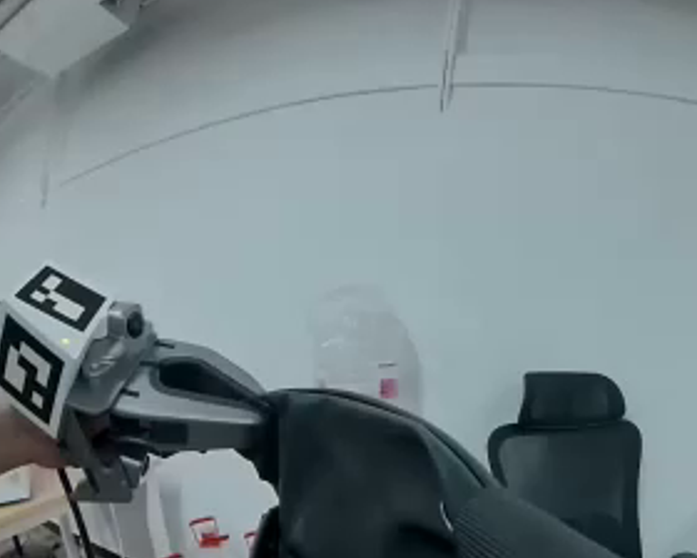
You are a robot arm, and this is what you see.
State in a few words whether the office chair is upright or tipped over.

Standing upright

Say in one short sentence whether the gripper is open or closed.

The gripper is closed on a black item.

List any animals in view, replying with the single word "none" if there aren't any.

None

What's the camera's distance to the spot at pixel (678, 120)? Reply in plain English.

The range from the camera to the spot at pixel (678, 120) is 103.7 centimeters.

Estimate how far from the lens the chair near (578, 462) is. Reply in plain English.

The chair near (578, 462) appears at a camera distance of 86.4 centimeters.

